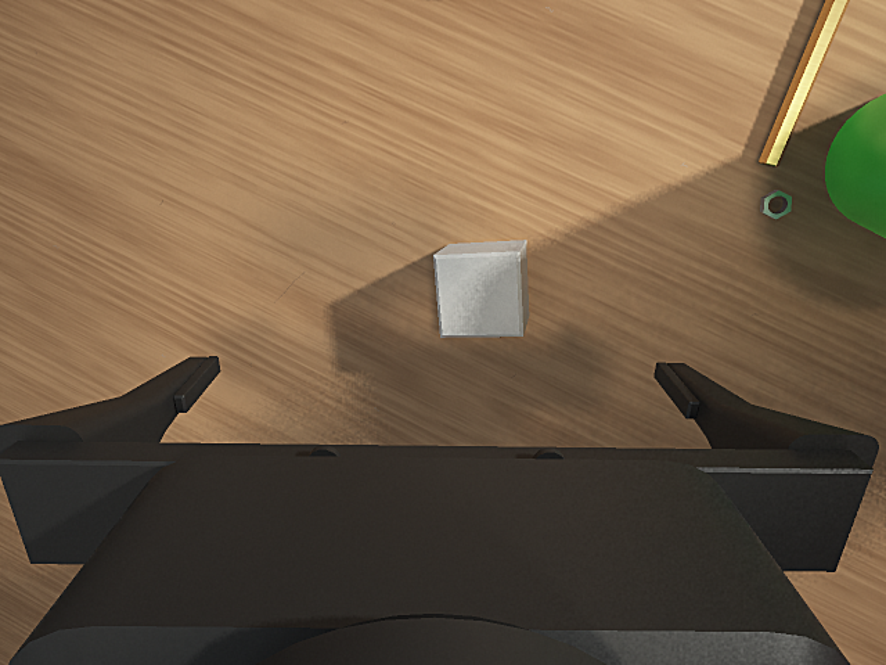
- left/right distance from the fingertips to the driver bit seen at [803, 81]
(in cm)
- Right 13.3 centimeters.
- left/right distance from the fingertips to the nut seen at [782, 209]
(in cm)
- Right 13.5 centimeters.
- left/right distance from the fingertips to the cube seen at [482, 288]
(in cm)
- Right 1.7 centimeters.
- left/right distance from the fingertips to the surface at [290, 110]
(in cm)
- Left 6.8 centimeters.
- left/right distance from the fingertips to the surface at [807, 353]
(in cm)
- Right 15.6 centimeters.
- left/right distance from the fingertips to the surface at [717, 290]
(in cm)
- Right 11.8 centimeters.
